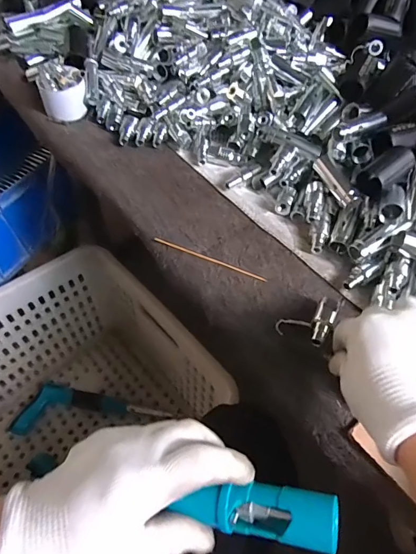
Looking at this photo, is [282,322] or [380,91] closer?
[282,322]

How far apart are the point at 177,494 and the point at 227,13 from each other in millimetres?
599

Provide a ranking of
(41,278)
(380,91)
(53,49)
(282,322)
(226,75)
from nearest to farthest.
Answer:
(282,322)
(380,91)
(226,75)
(53,49)
(41,278)

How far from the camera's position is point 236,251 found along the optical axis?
17.93 inches

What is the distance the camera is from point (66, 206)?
815mm

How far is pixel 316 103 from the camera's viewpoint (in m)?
0.528

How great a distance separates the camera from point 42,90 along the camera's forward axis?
1.807 ft

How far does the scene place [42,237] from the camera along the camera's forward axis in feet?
2.679

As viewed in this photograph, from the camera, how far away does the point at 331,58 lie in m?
0.573

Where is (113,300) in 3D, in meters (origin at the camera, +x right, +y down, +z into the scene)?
(-0.218, 0.054, 0.947)

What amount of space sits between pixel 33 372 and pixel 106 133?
59.7 centimetres

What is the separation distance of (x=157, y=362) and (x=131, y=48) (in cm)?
64.1

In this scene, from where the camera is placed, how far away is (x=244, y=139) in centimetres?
53.7

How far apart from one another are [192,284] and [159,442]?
19.5cm

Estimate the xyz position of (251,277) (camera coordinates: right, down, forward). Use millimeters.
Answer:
(46, 0, 435)

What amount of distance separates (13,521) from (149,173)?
1.300 feet

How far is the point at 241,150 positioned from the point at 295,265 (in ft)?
0.616

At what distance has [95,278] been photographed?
0.855 m

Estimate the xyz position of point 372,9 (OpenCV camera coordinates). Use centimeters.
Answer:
(23.7, -38.7, 57.8)

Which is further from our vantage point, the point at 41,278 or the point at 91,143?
the point at 41,278

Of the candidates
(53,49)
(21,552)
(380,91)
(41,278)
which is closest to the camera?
(21,552)

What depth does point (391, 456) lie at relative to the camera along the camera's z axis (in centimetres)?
26.1
